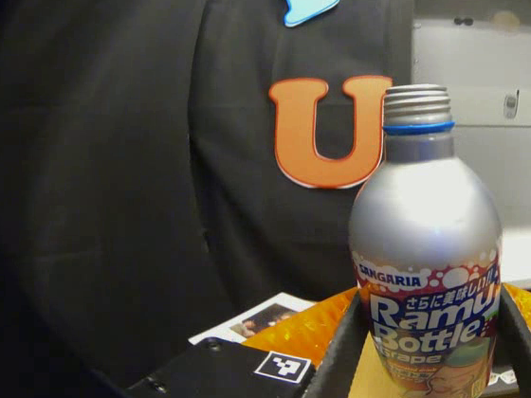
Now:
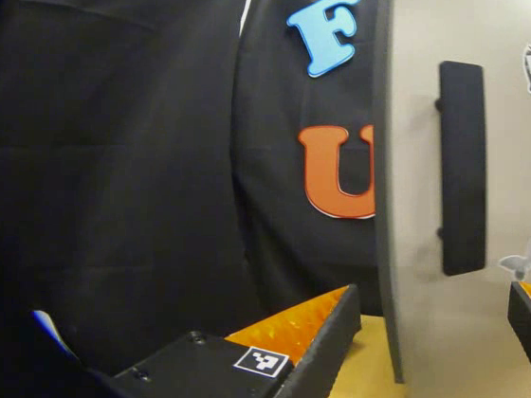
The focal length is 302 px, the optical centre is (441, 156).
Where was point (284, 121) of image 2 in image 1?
[254, 75]
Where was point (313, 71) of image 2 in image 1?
[290, 20]
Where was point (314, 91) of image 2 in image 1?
[290, 41]
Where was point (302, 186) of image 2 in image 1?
[271, 149]
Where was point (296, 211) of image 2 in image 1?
[264, 181]
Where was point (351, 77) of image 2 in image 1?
[334, 25]
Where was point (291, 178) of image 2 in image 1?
[259, 141]
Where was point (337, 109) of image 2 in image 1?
[315, 60]
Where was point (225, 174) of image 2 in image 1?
[183, 139]
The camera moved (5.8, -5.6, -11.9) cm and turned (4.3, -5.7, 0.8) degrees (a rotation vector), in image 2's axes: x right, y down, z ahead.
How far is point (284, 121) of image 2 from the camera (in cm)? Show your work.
In image 1: (254, 75)
Lens distortion: too large to triangulate
Depth: about 80.0 cm
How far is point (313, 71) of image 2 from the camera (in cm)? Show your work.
In image 1: (290, 20)
Lens distortion: too large to triangulate
Depth: about 83.8 cm
